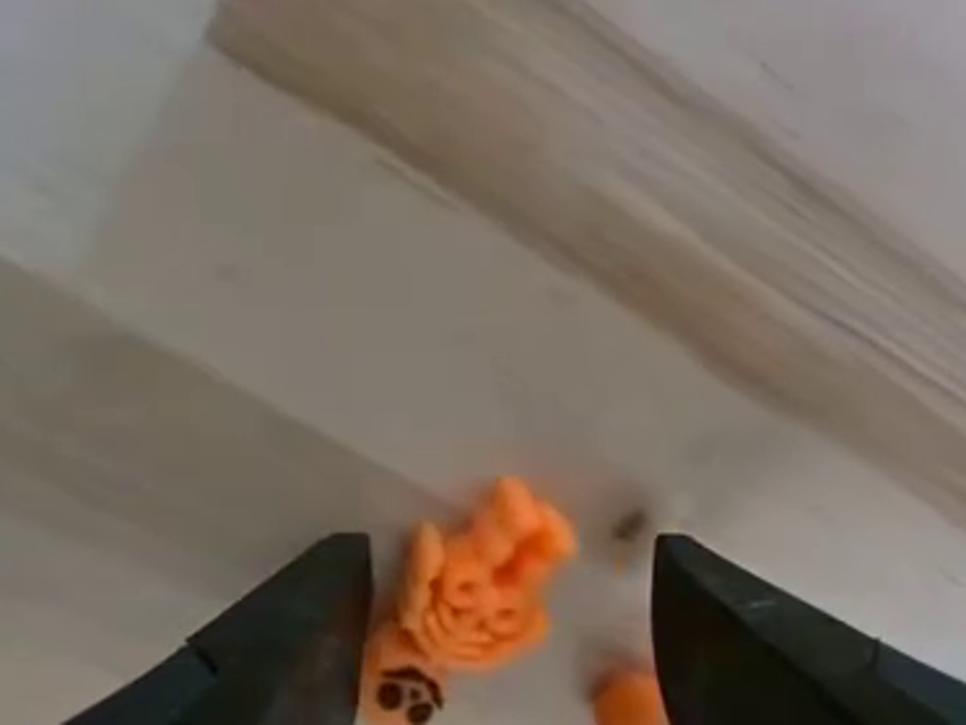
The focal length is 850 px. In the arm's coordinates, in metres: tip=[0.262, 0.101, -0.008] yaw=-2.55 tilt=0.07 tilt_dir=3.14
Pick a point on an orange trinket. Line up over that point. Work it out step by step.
Orange trinket: at (466, 596)
Going straight down, the gripper lands at: (526, 582)
Offset right in the image: about -0.008 m
Offset up in the image: about 0.002 m
Image right, in the arm's axes = (cos(yaw), sin(yaw)) = (cos(-2.55), sin(-2.55)) = (-0.830, -0.558)
Image up, in the arm's axes = (-sin(yaw), cos(yaw)) = (0.558, -0.830)
Move = offset right * image right + offset up * image up = -0.008 * (-0.830, -0.558) + 0.002 * (0.558, -0.830) = (0.008, 0.003) m
Target = tip + move = (0.262, 0.101) + (0.008, 0.003) = (0.270, 0.104) m
Length of the move = sqrt(0.008^2 + 0.003^2) = 0.009 m
Lined up before moving (within 0.02 m)? 0.009 < 0.02, so yes
